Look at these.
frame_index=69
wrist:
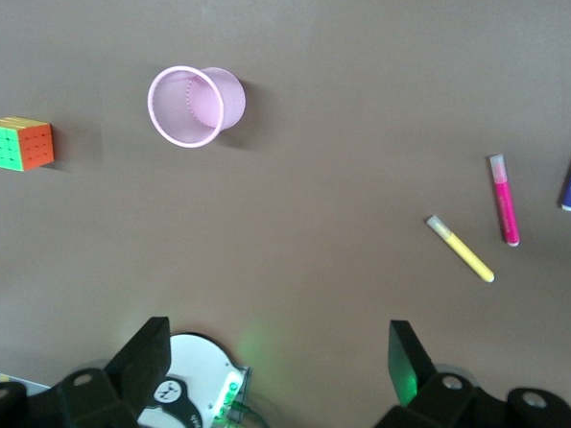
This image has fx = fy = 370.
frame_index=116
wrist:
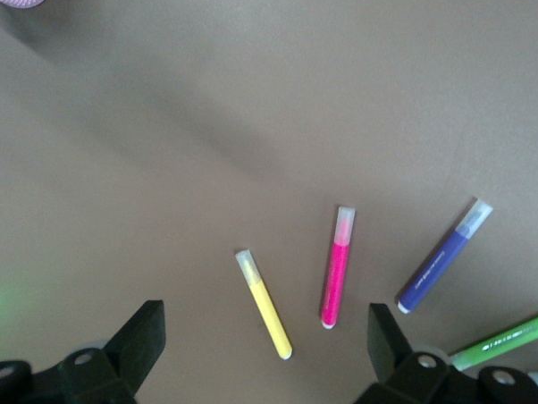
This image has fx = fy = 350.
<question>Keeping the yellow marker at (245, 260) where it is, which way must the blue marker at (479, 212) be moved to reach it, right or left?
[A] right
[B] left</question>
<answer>B</answer>
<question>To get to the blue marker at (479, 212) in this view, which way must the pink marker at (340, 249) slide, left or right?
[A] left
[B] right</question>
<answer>B</answer>
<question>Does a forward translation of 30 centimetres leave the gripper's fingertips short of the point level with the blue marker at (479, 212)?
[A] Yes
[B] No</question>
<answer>B</answer>
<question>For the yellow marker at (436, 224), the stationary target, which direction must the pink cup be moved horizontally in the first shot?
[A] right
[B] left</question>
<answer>A</answer>
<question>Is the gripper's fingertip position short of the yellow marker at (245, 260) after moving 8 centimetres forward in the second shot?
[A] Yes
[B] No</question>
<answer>A</answer>
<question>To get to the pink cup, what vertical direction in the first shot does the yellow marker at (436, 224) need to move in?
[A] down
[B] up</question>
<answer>B</answer>
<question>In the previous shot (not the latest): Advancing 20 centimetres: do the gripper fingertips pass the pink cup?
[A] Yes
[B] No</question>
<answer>B</answer>
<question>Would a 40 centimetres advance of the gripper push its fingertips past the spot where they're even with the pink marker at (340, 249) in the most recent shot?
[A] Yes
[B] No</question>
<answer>A</answer>
